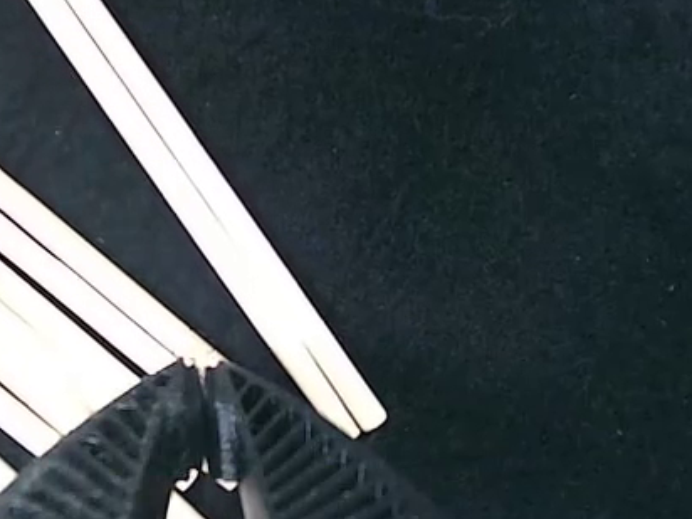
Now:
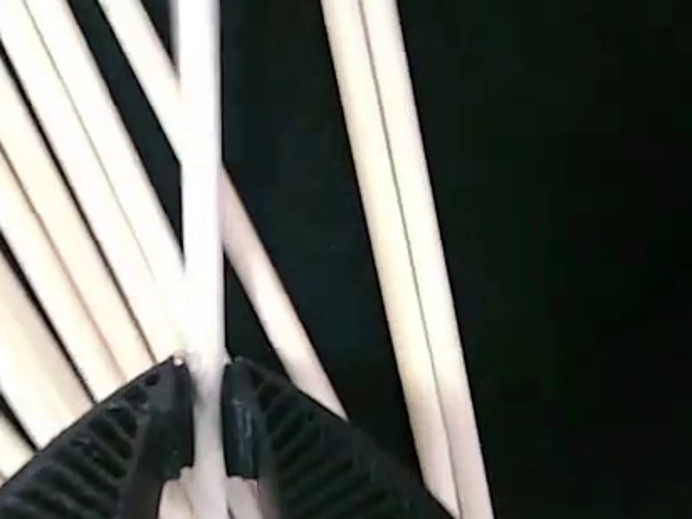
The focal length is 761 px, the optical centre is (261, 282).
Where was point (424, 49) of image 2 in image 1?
[141, 27]
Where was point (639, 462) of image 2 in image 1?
[489, 294]
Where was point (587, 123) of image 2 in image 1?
[300, 32]
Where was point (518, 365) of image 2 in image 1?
[337, 247]
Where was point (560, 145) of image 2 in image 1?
[286, 57]
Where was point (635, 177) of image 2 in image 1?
[362, 58]
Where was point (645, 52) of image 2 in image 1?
out of view
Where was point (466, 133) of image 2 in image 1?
[204, 77]
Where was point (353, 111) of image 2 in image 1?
[103, 93]
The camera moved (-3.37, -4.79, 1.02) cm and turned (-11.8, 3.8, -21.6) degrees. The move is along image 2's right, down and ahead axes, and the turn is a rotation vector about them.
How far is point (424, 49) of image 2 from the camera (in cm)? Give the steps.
In image 1: (141, 27)
Lens distortion: small
Corrected for the turn = (141, 27) rotated by (11.8, -3.8, 21.6) degrees = (221, -204)
Shift in y = -204 − 49 = -253 px
Pixels from centre = -204 − 282 = -486 px
Depth = (focal length × move down − pixels from centre × move ahead) ÷ shift = (761 × (-4.79) − (-486) × 1.02) ÷ (-253) = (-3645.19 − (-495.72)) ÷ (-253) = -3149.47 ÷ (-253) = 12.4 cm
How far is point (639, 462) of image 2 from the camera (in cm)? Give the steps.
In image 1: (489, 294)
Lens distortion: small
Corrected for the turn = (489, 294) rotated by (11.8, -3.8, 21.6) degrees = (446, 214)
Shift in y = 214 − 462 = -248 px
Pixels from centre = 214 − 282 = -68 px
Depth = (focal length × move down − pixels from centre × move ahead) ÷ shift = (761 × (-4.79) − (-68) × 1.02) ÷ (-248) = (-3645.19 − (-69.36)) ÷ (-248) = -3575.83 ÷ (-248) = 14.4 cm
